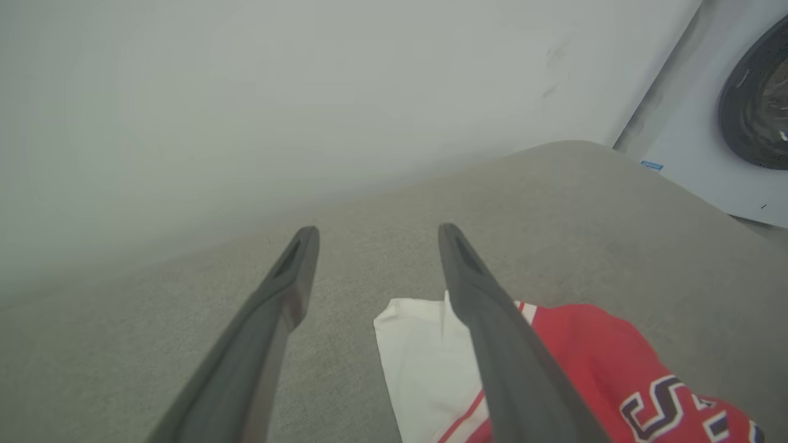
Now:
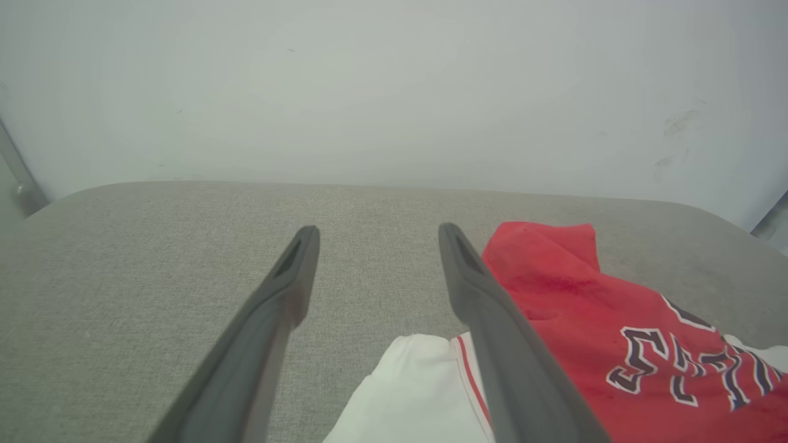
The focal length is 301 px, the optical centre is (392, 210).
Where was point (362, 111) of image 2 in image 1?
[189, 132]
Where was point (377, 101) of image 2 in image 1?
[206, 114]
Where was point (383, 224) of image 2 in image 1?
hidden
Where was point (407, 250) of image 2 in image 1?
[294, 377]
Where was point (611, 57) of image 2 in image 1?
out of view
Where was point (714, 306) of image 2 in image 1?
[635, 305]
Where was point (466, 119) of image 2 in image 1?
[336, 108]
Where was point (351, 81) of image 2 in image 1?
[155, 97]
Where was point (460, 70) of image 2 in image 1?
[310, 49]
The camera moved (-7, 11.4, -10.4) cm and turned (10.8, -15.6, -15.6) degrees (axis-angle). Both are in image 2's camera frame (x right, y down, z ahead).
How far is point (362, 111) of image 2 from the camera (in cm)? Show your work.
In image 1: (189, 132)
Lens distortion: small
Without the rotation = (189, 132) rotated by (-10.8, 15.6, 15.6) degrees = (312, 162)
Disparity in y = 162 − 111 = 51 px
Pixels from centre = 162 − 210 = -48 px
Depth = (focal length × move down − pixels from centre × move ahead) / disparity = (301 × 11.4 − (-48) × (-10.4)) / 51 = (3431.4 − 499.2) / 51 = 2932.2 / 51 = 57.5 cm
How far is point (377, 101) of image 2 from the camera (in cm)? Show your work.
In image 1: (206, 114)
Lens distortion: small
Without the rotation = (206, 114) rotated by (-10.8, 15.6, 15.6) degrees = (330, 151)
Disparity in y = 151 − 101 = 50 px
Pixels from centre = 151 − 210 = -59 px
Depth = (focal length × move down − pixels from centre × move ahead) / disparity = (301 × 11.4 − (-59) × (-10.4)) / 50 = (3431.4 − 613.6) / 50 = 2817.8 / 50 = 56.4 cm
